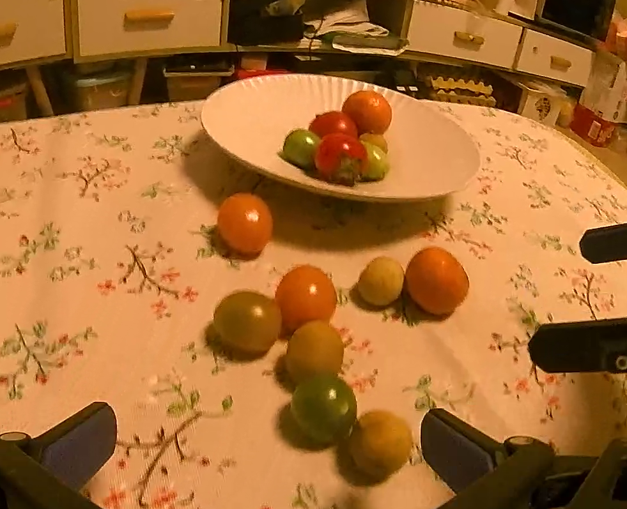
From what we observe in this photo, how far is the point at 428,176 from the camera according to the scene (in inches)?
13.43

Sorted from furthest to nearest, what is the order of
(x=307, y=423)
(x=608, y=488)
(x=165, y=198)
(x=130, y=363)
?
1. (x=165, y=198)
2. (x=130, y=363)
3. (x=307, y=423)
4. (x=608, y=488)

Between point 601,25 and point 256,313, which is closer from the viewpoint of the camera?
point 256,313

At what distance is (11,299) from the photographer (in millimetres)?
215

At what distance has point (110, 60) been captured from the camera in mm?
1074

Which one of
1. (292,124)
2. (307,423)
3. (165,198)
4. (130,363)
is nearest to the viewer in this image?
(307,423)

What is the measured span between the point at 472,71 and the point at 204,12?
3.089ft

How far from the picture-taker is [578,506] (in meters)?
0.062

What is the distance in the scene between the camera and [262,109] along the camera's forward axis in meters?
0.383

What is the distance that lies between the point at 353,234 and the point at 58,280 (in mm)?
179

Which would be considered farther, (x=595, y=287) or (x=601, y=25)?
(x=601, y=25)

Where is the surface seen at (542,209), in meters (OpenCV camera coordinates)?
(0.197, -0.042, 0.374)

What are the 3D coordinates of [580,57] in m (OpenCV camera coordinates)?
(1.066, -0.798, 1.560)

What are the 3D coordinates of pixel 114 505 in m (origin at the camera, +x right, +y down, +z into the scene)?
(-0.073, 0.093, 0.148)

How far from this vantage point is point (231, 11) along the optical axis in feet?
3.578

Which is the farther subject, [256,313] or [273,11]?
[273,11]

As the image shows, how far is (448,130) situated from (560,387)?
23.3 centimetres

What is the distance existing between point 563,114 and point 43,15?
184.3 centimetres

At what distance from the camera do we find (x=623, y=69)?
1.519m

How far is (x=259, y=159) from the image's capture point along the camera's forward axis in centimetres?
31.8

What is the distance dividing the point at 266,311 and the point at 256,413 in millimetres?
46

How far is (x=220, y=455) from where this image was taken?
175 millimetres

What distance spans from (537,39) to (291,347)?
1.705 meters
